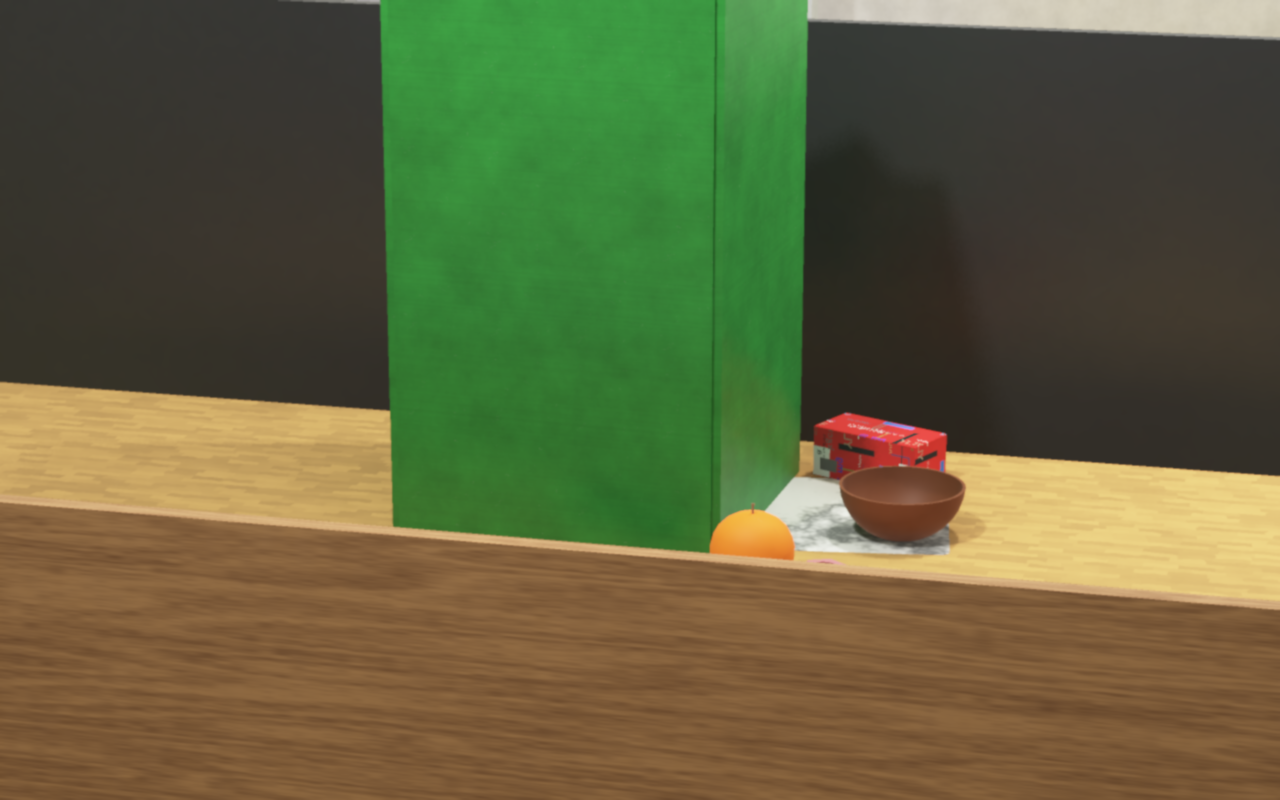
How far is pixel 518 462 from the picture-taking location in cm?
284.4

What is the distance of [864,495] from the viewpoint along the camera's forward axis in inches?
115.41

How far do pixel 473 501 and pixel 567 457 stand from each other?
0.372 ft

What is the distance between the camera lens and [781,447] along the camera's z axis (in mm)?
3009

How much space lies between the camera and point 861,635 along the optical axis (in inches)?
94.21

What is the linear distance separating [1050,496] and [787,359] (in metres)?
0.310

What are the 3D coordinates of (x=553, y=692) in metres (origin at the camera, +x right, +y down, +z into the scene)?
(-0.074, 0.251, 2.476)

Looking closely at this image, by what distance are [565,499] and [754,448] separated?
0.204 meters

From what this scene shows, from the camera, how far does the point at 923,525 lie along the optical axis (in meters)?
2.842

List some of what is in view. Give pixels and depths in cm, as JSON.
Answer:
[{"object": "bowl", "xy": [902, 500], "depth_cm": 294.1}]

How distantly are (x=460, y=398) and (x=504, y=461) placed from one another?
0.249 feet

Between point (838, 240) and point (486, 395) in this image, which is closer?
point (486, 395)

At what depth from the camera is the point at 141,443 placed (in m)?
3.188

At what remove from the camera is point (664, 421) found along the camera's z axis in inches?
109.65

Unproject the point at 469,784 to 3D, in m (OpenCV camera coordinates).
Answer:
(-0.149, 0.336, 2.520)

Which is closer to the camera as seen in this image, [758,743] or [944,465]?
[758,743]

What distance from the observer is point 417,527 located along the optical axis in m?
2.898

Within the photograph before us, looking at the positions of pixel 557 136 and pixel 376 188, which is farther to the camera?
pixel 376 188
